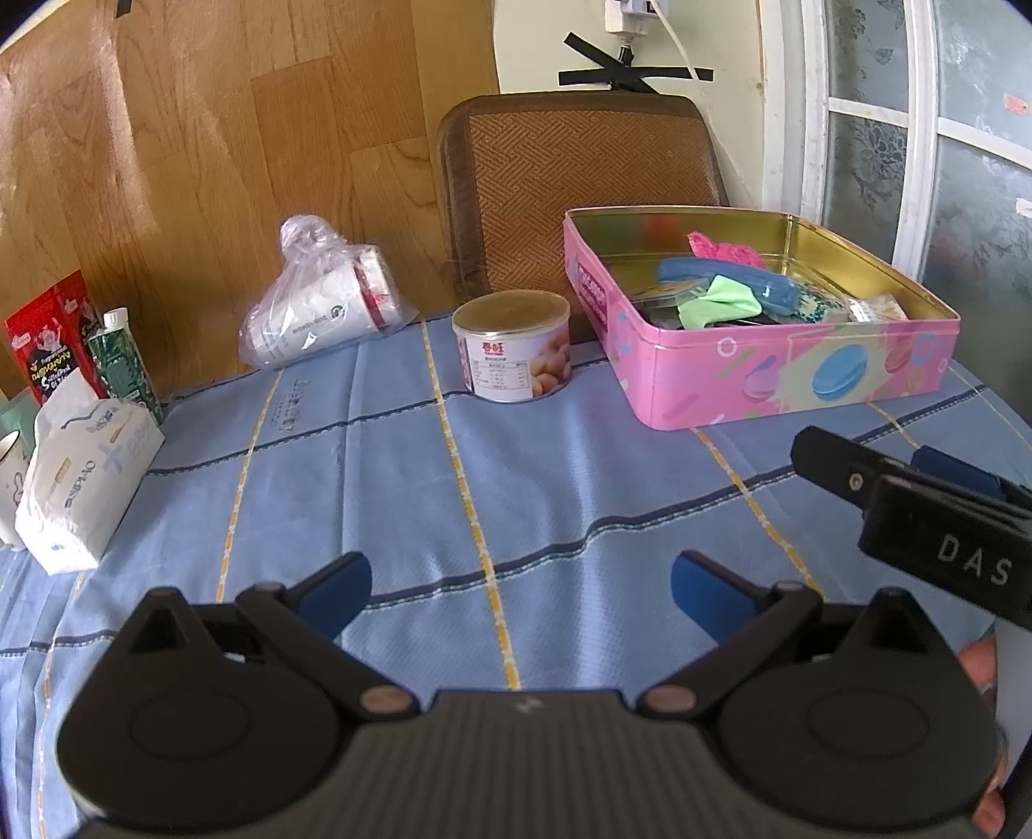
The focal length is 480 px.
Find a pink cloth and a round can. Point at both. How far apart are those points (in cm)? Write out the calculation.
Pink cloth: pixel (704, 246), depth ≈ 42.7 cm
Round can: pixel (514, 336), depth ≈ 29.8 cm
Gap across the image ≈ 22.4 cm
Depth gap = 42.7 − 29.8 = 12.9 cm
Distance = √(gap across the image² + depth gap²) = √(22.4² + 12.9²) = 25.8 cm
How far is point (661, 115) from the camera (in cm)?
46.9
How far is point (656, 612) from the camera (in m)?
0.195
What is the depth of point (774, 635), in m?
0.069
